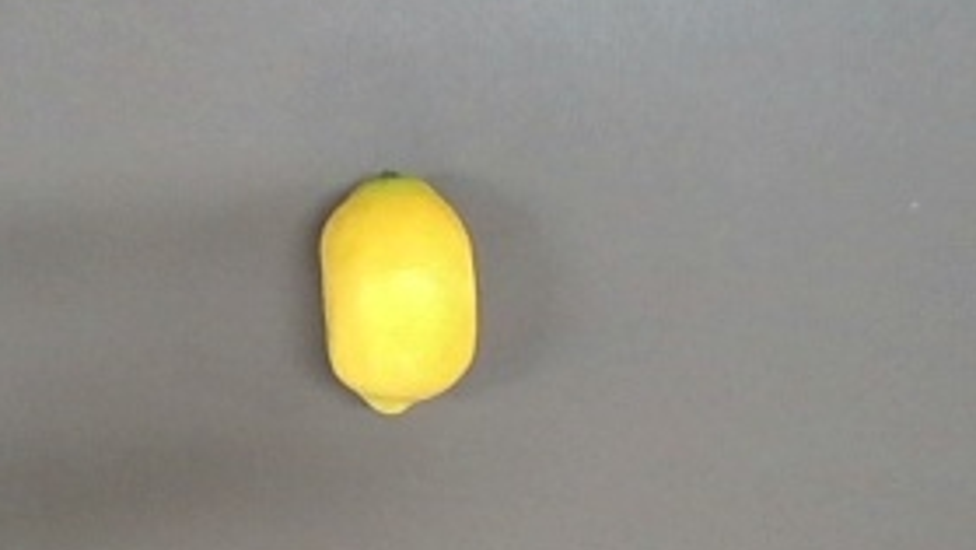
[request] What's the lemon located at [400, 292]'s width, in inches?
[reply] ~2.3 inches
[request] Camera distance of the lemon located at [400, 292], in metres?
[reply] ~0.494 metres
